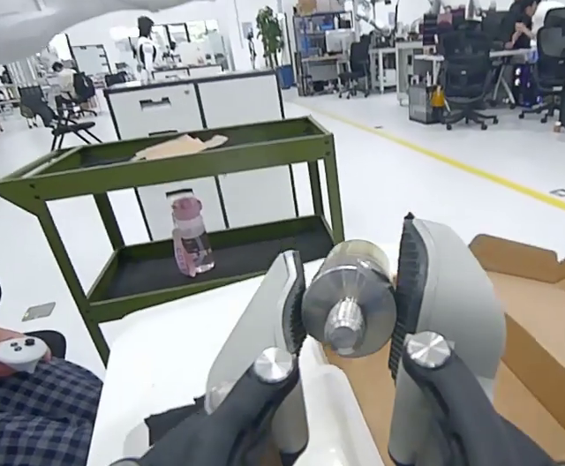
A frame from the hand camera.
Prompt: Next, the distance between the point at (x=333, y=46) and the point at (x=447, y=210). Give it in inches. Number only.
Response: 177.1

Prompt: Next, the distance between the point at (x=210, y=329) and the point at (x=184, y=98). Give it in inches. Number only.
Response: 60.0

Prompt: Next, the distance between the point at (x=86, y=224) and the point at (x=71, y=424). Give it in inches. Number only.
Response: 103.2

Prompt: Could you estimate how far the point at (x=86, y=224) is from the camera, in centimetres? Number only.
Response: 308.6

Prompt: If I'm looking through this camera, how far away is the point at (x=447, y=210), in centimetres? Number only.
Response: 228.6

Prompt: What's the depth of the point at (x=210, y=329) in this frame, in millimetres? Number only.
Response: 666

